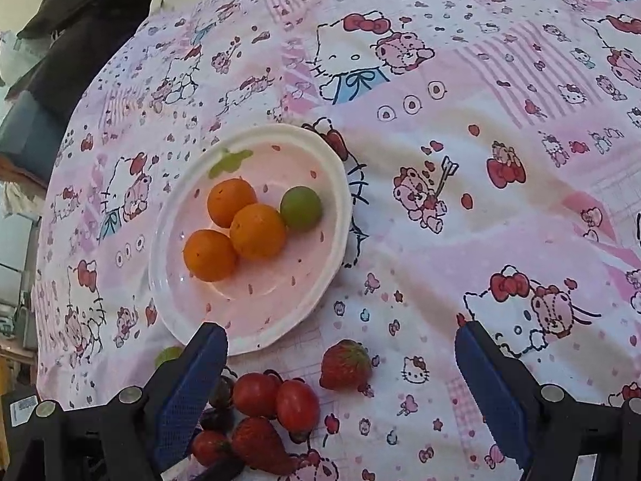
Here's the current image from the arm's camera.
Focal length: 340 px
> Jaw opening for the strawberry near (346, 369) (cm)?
2.9 centimetres.
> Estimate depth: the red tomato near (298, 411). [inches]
7.2 inches.
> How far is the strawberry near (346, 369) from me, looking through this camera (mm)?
181 millimetres.
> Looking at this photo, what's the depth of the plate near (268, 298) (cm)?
24.9 centimetres.
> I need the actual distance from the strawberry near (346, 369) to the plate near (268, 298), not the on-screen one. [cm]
9.4 centimetres.
